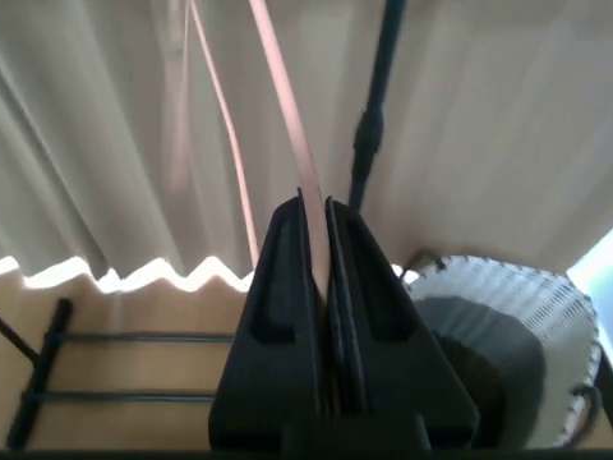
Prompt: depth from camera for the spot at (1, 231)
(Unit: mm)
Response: 1004

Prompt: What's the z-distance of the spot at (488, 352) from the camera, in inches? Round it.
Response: 39

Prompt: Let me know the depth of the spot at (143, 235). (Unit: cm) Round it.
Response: 109

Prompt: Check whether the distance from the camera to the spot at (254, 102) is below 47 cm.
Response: No

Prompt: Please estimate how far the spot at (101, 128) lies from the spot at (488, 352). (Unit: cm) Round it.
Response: 98

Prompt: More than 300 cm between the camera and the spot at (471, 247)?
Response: No

